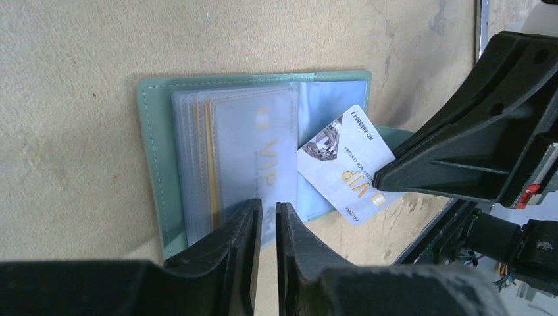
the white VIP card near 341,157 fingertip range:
63 millimetres
